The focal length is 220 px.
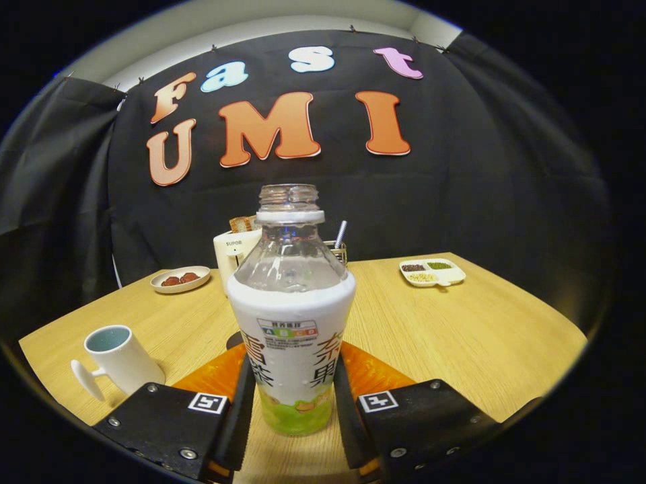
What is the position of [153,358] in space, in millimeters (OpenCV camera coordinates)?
(-227, 185, 193)

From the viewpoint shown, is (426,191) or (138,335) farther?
(426,191)

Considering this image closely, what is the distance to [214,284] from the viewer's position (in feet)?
1.62

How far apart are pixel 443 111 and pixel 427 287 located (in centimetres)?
71.2

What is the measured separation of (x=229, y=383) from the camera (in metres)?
0.08

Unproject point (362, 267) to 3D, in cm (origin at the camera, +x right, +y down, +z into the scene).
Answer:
(10.1, 7.4, 55.0)

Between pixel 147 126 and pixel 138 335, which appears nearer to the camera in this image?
pixel 138 335

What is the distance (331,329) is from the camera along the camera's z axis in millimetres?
84

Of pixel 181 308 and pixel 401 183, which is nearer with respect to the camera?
pixel 181 308

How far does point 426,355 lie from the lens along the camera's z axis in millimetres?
215

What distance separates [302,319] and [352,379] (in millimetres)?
53

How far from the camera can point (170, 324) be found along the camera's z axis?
292mm

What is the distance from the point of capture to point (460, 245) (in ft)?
2.16

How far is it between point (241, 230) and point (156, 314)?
286mm

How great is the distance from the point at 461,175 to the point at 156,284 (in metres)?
1.01

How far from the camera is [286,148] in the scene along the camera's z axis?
1.962ft

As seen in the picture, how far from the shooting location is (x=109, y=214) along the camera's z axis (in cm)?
65.5
